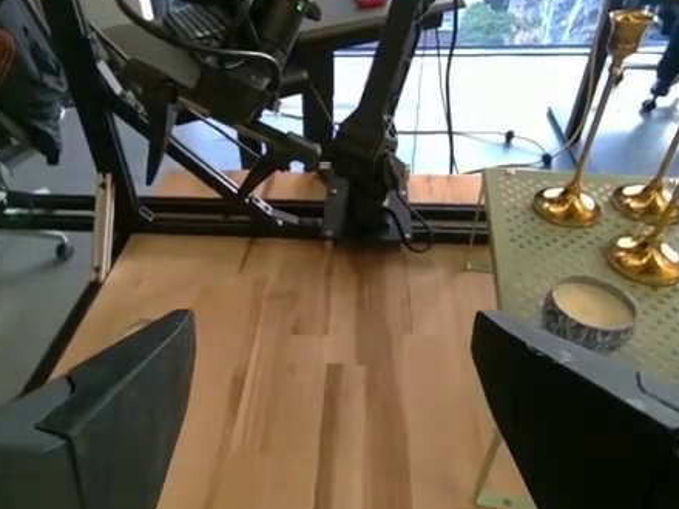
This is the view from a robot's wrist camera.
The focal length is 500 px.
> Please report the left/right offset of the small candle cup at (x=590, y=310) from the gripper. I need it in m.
Maybe 0.210 meters to the right.
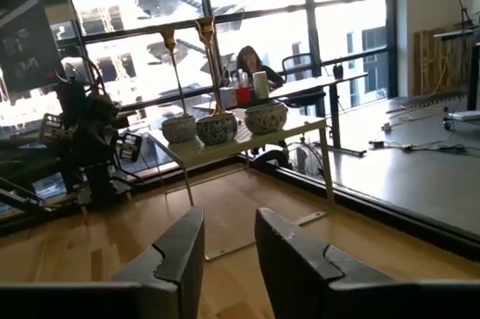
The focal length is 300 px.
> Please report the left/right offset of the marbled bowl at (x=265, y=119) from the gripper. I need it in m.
Maybe 0.073 meters to the right.
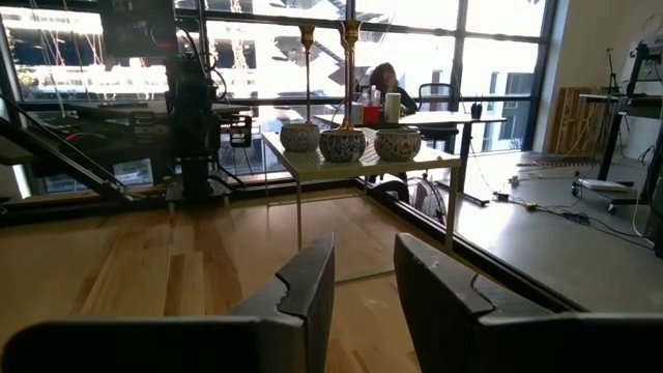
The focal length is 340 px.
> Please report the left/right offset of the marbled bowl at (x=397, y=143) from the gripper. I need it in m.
Maybe 0.064 meters to the right.
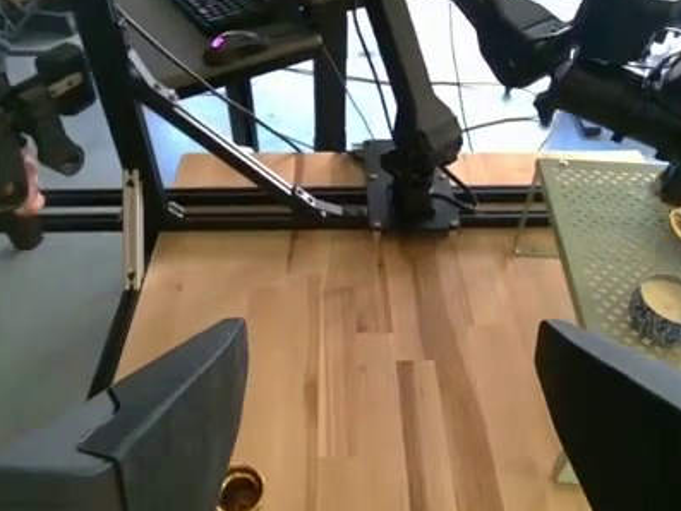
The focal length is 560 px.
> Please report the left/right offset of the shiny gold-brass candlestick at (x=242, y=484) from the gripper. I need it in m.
Maybe 0.080 meters to the left.
